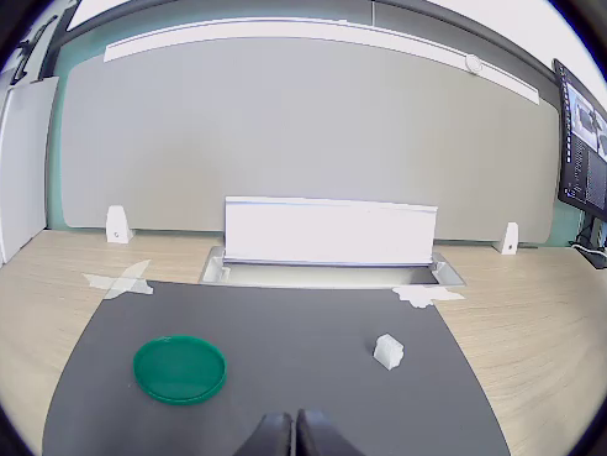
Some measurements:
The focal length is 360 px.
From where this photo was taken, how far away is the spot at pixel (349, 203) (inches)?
Roughly 19.7in from the viewpoint.
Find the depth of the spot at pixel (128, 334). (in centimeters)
Roughly 29.1cm.
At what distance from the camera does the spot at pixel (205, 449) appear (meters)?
Close to 0.182m.
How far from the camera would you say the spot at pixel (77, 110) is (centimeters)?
Close to 41.3cm.
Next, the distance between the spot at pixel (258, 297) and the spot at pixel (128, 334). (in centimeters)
Just about 15.9cm.
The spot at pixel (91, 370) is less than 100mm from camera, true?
No
